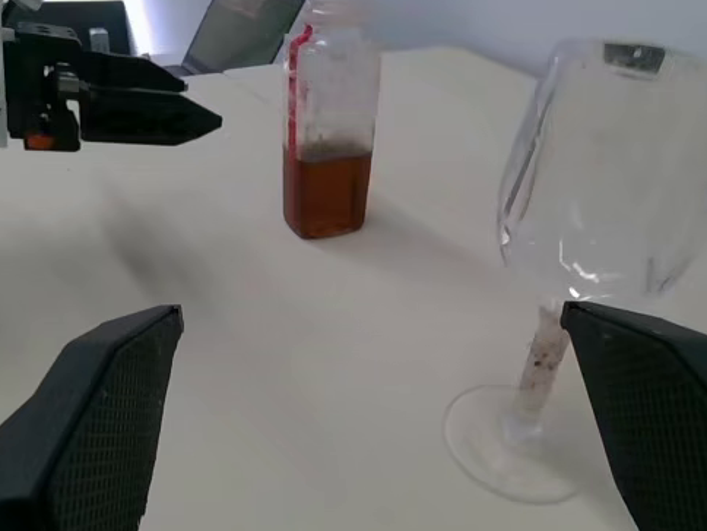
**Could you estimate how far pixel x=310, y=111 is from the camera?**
13 in from the camera.

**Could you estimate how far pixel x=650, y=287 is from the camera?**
7 in from the camera.

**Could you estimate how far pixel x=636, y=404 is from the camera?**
3 in from the camera.

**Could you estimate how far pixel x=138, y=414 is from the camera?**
3 in from the camera.

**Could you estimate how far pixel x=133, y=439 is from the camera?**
3 in from the camera.

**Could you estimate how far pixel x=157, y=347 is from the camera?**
3 in from the camera.

